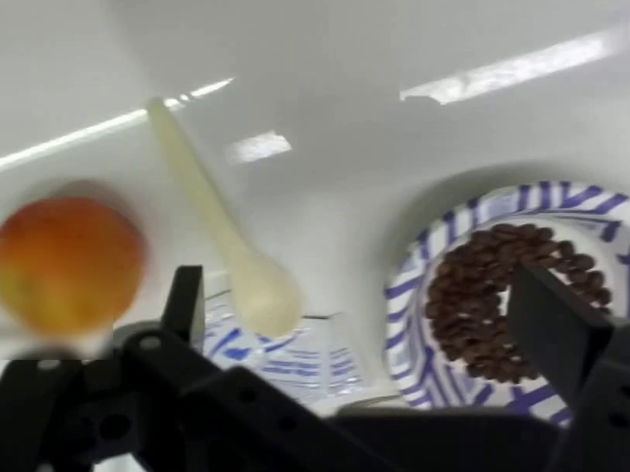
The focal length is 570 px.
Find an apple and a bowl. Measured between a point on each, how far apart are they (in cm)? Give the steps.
Apple: pixel (67, 247), depth ≈ 27.1 cm
Bowl: pixel (617, 230), depth ≈ 27.2 cm
Offset in the image plane ≈ 26.3 cm
Depth offset = 27.2 - 27.1 = 0.1 cm
Distance = √(offset in the image plane² + depth offset²) = √(26.3² + 0.1²) = 26.3 cm
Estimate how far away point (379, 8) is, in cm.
26.9
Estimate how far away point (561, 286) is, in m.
0.139
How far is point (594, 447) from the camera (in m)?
0.077
